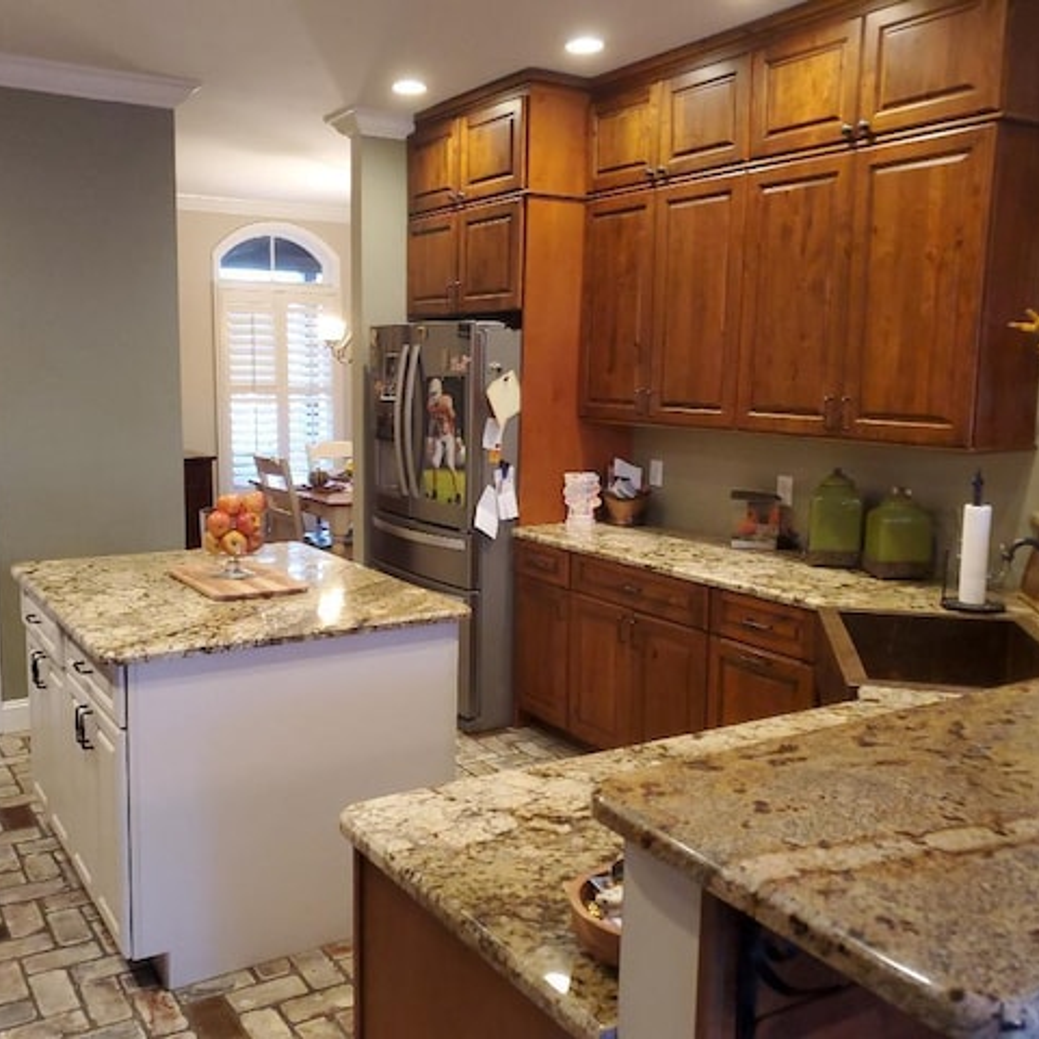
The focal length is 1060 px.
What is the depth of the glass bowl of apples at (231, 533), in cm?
301.8
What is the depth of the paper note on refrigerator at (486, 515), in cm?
416.4
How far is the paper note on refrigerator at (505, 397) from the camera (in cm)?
413.7
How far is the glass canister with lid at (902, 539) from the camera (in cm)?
327.0
